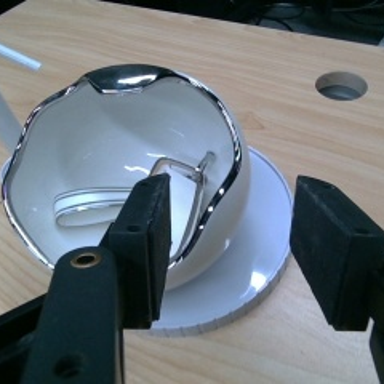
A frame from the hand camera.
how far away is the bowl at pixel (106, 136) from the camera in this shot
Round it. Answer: About 24 cm.
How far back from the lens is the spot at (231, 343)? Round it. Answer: Around 21 cm.
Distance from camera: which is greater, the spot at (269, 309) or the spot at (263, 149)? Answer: That would be the spot at (263, 149).
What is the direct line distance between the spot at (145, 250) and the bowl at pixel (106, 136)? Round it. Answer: approx 18 cm
